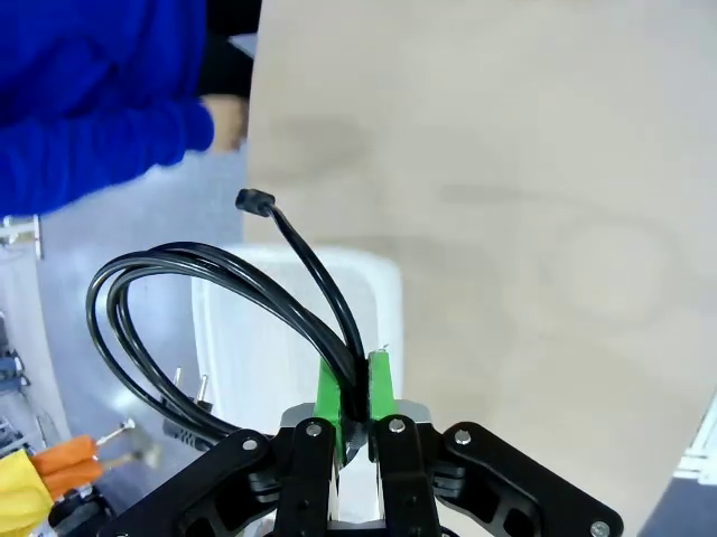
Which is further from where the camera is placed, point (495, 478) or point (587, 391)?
point (587, 391)

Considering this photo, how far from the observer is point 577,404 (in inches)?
15.10

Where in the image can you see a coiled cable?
(251, 290)

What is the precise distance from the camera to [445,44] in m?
0.361

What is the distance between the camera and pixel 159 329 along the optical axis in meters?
1.916

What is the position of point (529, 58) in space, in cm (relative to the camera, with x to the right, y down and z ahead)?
(16.9, -21.2, 33.5)

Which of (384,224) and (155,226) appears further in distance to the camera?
(155,226)

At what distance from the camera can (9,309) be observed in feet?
9.082

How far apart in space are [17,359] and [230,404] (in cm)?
412.5

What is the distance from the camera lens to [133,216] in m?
1.826

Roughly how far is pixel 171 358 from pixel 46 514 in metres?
1.304

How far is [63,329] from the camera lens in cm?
234.8

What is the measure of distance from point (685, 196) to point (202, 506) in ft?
1.455

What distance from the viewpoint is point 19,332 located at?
276.2 centimetres

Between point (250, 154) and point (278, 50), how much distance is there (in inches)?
5.22

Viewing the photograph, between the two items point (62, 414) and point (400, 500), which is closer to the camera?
point (400, 500)

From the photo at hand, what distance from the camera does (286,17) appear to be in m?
0.414

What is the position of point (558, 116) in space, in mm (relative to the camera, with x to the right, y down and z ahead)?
(194, -153, 338)
